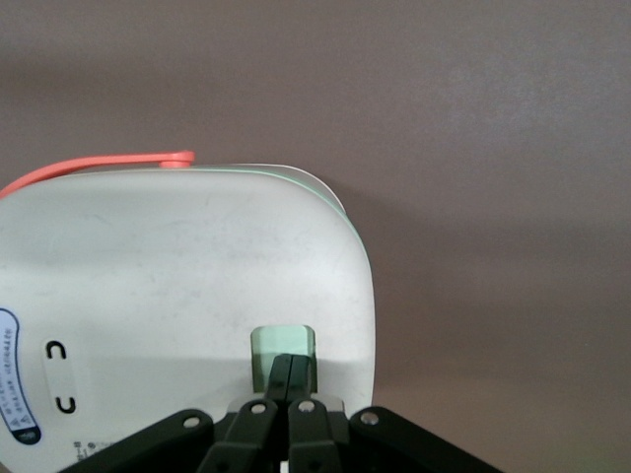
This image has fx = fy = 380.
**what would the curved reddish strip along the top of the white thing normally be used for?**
it looks like a handle, so it'd be for carrying or lifting the thing.

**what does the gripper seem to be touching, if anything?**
the pale green tab

**I'd like the distance from the camera to the spot at x=395, y=53. (in meters) Tell me briefly.**
Around 0.294 metres.

**depth from camera for the green button at pixel x=283, y=345
(in meters) Tell me briefly.**
I'd estimate 0.151 metres.

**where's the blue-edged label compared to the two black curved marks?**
the label is to the left of the black curved marks.

**Any idea how far the spot at x=395, y=53 is from the spot at x=492, y=101 in meters? Tell me briefly.**
It comes to 0.086 metres.

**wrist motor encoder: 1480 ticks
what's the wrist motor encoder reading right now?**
1480 ticks

**need distance the green button at pixel x=283, y=345 to the spot at x=409, y=50
(in meters) Tell me briefly.**
approx 0.251 metres

